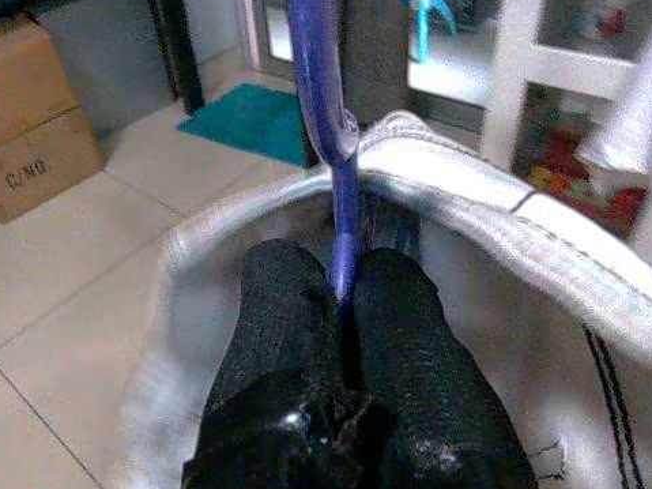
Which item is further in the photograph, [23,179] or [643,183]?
[23,179]

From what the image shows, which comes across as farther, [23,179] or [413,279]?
[23,179]

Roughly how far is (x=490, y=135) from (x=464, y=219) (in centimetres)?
92.9

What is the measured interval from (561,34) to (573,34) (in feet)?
0.055

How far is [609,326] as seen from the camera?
85 mm

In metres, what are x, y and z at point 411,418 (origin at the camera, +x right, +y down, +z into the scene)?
(0.009, 0.019, 0.062)

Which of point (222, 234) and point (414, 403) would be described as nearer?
point (414, 403)

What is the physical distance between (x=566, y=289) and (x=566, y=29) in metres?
0.875

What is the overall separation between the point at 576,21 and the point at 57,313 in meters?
1.065

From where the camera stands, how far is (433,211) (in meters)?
0.098

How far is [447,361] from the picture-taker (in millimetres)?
68

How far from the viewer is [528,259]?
0.089 metres

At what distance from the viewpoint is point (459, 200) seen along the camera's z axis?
0.095 meters

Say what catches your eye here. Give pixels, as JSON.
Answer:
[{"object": "thin purple plastic hanger", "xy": [317, 53]}]

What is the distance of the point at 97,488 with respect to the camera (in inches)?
33.00

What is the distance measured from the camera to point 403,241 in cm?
11.8

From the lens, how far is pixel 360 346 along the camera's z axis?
7.6cm

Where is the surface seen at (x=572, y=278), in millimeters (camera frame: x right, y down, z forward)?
(37, 5, 86)
